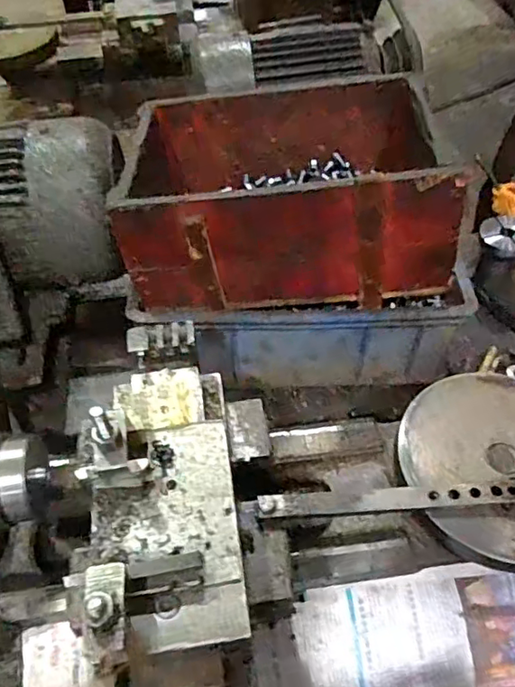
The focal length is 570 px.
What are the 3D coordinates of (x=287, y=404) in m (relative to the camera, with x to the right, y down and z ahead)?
(0.038, 0.079, 0.735)

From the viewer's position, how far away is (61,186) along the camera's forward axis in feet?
1.99

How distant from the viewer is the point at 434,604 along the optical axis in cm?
55.0

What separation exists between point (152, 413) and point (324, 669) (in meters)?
0.29

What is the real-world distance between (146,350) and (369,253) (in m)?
0.25

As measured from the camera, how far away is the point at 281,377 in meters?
0.73

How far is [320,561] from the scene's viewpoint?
48.7cm

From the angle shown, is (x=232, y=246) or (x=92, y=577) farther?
(x=232, y=246)

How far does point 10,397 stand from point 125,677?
41.2 centimetres

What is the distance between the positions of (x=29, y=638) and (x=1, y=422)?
0.869 feet

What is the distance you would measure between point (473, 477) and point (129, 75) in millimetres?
981

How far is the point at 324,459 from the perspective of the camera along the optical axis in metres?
0.57

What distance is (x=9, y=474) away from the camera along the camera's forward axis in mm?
418

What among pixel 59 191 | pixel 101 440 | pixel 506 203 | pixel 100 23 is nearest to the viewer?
pixel 101 440

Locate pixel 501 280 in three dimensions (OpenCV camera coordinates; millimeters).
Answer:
(342, -88, 814)

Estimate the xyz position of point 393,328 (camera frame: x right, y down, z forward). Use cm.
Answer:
(15.8, -1.7, 67.3)

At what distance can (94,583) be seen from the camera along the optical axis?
37.2cm

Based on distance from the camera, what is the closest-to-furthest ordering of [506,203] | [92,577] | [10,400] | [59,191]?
[92,577] < [59,191] < [10,400] < [506,203]

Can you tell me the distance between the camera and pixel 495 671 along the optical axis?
1.766 feet

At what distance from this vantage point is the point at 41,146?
2.035 feet

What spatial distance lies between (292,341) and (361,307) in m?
0.09

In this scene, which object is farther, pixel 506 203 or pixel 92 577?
pixel 506 203

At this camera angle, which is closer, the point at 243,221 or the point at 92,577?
the point at 92,577
